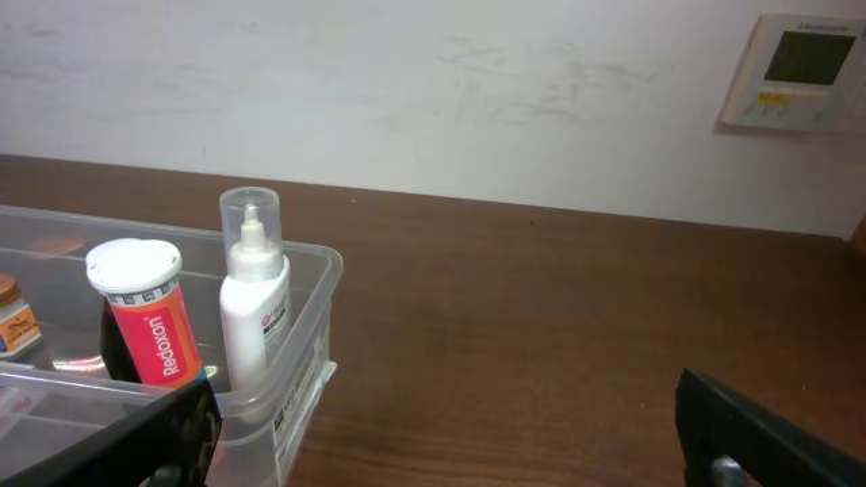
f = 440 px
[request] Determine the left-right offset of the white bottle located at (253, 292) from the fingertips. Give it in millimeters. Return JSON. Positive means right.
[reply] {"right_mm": -96}
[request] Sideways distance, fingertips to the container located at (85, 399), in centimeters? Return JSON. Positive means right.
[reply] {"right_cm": -14}
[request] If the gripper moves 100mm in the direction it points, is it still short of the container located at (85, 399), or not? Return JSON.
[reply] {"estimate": false}
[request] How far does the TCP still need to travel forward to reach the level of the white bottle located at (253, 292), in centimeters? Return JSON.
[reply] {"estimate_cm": 13}
